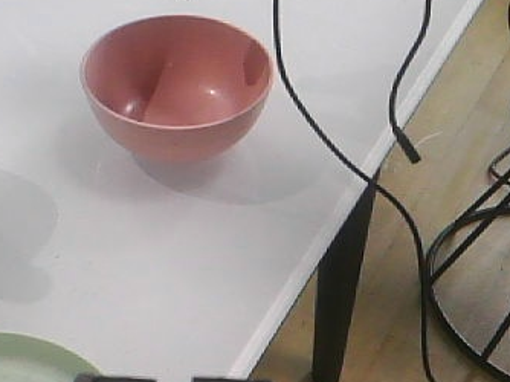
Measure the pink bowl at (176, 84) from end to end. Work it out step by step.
Physical size ≈ 13.0 cm
Edge pixels: (84, 88), (269, 88)
Apparent size = 269 − 84 = 185 px
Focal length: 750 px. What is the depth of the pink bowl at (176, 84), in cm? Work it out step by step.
Distance = focal length × physical size / apparent size = 750 × 13.0 / 185 = 52.7 cm
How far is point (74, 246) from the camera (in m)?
0.491
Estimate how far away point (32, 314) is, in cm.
45.5
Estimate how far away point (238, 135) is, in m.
0.507
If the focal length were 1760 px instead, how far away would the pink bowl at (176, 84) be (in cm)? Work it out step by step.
Distance = focal length × physical size / apparent size = 1760 × 13.0 / 185 = 123.7 cm
